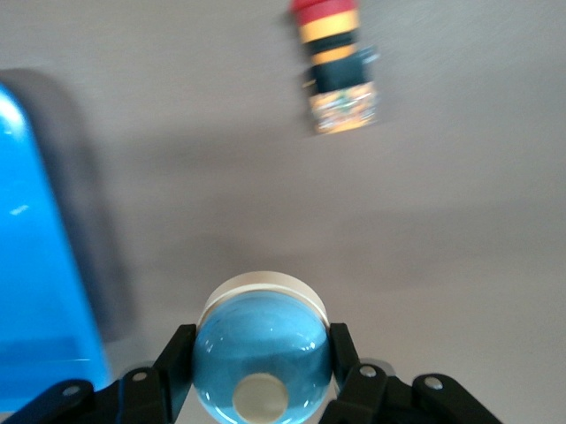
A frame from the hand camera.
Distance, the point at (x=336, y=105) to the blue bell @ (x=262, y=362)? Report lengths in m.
0.144
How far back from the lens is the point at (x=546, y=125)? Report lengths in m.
0.225
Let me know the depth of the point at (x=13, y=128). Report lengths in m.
0.204
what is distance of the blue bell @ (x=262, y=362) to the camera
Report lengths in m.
0.124
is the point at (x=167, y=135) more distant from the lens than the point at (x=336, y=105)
yep
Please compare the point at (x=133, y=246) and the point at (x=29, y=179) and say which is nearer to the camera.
point at (x=29, y=179)
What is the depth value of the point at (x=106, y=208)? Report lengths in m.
0.253
